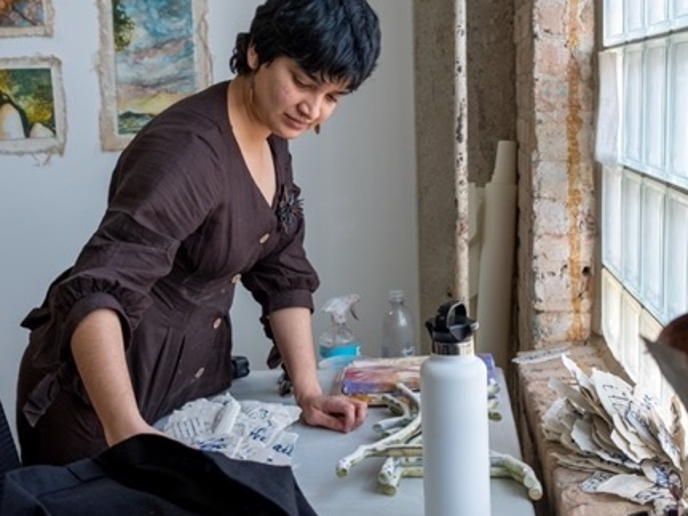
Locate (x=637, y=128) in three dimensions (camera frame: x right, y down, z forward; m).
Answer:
(0.52, -0.23, 1.63)

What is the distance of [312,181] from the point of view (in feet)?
9.54

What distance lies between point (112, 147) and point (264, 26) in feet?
4.98

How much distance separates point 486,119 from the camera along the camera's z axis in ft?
7.94

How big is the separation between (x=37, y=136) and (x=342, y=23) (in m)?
1.73

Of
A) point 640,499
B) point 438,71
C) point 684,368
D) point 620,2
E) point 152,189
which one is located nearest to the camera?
point 684,368

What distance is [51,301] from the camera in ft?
5.04

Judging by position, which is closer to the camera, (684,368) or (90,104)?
(684,368)

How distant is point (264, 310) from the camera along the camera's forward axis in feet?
6.30

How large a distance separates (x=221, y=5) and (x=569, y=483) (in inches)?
79.5

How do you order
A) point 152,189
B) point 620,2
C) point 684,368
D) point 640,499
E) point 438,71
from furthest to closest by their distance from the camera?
point 438,71 → point 620,2 → point 152,189 → point 640,499 → point 684,368

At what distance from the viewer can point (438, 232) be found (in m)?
2.74

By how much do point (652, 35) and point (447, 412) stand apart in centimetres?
77

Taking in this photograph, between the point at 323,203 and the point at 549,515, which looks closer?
the point at 549,515

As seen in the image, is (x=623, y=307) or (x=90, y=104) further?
(x=90, y=104)

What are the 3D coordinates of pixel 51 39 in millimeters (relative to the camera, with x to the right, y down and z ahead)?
(-921, -690, 2897)

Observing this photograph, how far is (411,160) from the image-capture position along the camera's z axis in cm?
286

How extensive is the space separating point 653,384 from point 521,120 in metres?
0.90

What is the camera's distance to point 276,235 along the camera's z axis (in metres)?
1.80

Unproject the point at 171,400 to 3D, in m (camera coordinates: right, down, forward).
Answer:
(-0.31, 0.26, 1.68)

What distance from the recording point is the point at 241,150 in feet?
5.38

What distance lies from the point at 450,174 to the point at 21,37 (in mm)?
1434

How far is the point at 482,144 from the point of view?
8.03ft
